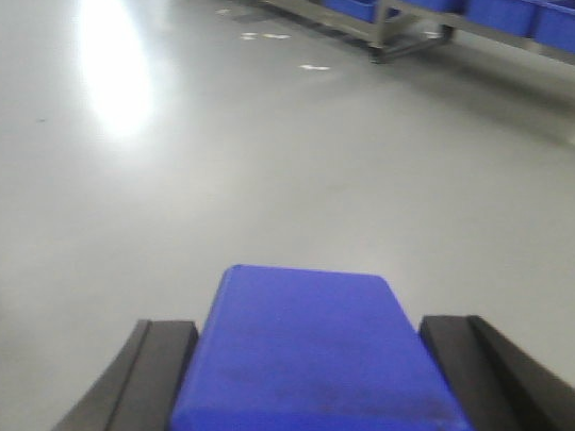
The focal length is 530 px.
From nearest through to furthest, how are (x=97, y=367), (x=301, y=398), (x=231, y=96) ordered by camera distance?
(x=301, y=398)
(x=97, y=367)
(x=231, y=96)

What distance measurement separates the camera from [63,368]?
1354 mm

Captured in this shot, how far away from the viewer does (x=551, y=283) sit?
5.267 ft

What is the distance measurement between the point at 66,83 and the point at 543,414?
295.4 centimetres

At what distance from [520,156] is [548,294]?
32.91 inches

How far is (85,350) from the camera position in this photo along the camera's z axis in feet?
4.58

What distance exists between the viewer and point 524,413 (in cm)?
9.2

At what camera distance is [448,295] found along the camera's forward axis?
5.117 ft

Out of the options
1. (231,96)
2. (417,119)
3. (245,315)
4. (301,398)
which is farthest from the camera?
(231,96)

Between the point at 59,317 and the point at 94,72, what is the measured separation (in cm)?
174.6

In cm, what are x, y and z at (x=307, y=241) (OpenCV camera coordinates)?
(6.5, 8.5, 175.2)

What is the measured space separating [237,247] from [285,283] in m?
1.59

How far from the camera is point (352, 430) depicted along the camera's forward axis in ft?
0.29

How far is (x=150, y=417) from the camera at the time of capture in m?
0.10

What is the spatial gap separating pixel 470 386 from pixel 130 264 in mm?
1643

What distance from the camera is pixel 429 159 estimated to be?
2189 millimetres

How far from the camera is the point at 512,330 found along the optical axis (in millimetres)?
1452

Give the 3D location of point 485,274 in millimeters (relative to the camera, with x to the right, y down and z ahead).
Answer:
(620, 184, 1637)

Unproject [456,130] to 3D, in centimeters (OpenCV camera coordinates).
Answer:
(77.8, -39.4, 240.0)

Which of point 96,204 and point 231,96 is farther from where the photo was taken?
point 231,96

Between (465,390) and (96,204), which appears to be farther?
(96,204)

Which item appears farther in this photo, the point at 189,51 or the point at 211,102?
the point at 189,51

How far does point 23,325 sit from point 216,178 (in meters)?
0.85
